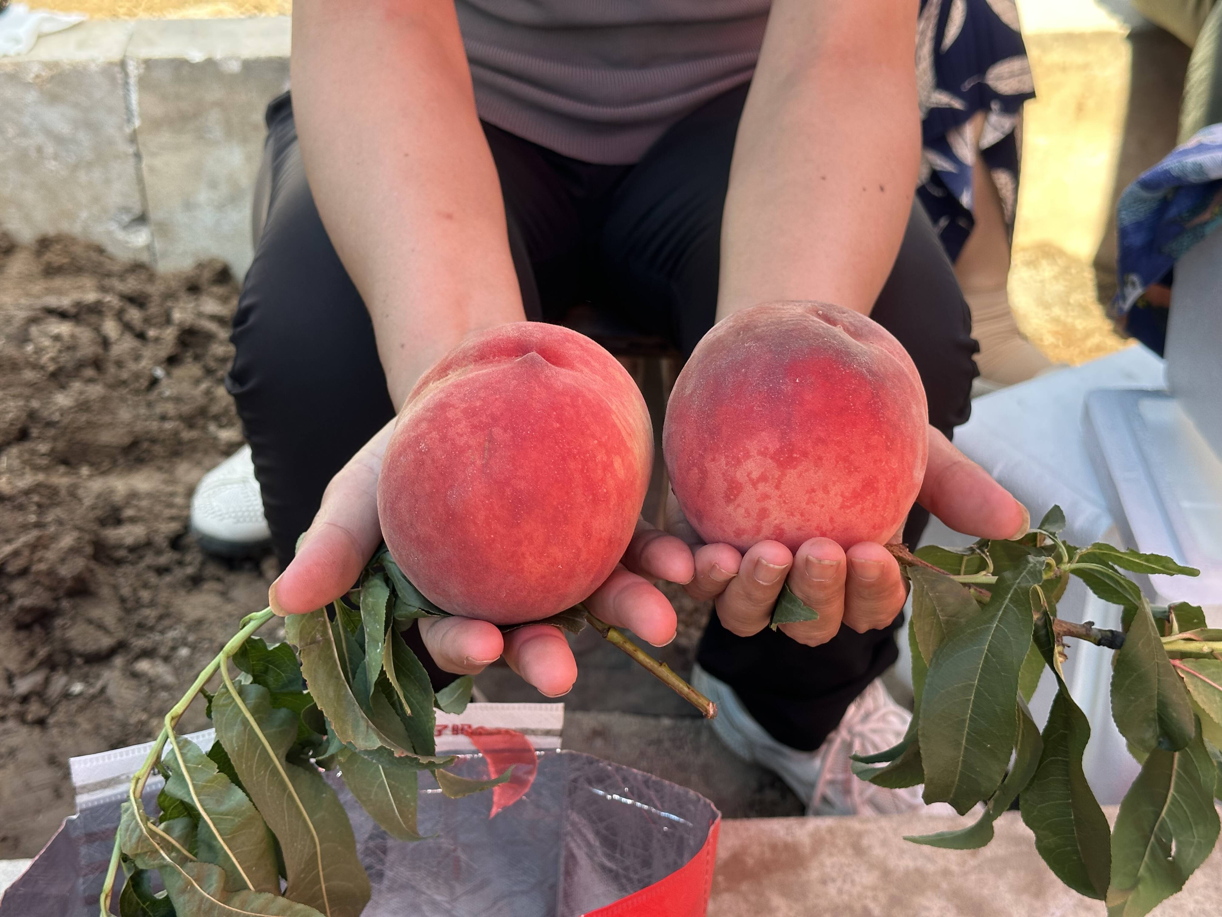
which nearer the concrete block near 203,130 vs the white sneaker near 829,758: white sneaker
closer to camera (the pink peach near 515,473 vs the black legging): pink peach
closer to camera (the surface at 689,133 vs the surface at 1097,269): surface at 689,133
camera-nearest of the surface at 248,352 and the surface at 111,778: surface at 111,778
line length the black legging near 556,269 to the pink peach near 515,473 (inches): 11.3
